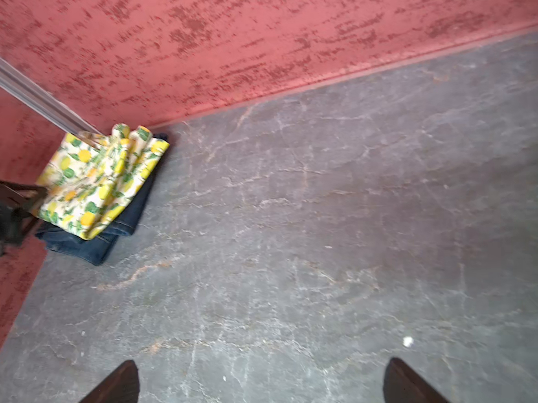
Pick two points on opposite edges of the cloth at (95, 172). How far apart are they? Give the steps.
Real size ≈ 19.3 cm
Edges: (60, 228), (126, 125)
Apparent size = sqrt((126 - 60)^2 + (228 - 125)^2) = 122 px
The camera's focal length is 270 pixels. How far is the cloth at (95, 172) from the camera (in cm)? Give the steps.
Depth = focal length * real size / apparent size = 270 * 19.3 / 122 = 42.7 cm
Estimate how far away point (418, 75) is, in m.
0.29
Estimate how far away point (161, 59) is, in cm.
41.7
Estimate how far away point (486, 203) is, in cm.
21.4
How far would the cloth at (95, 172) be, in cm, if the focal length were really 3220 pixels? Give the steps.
Depth = focal length * real size / apparent size = 3220 * 19.3 / 122 = 509.4 cm
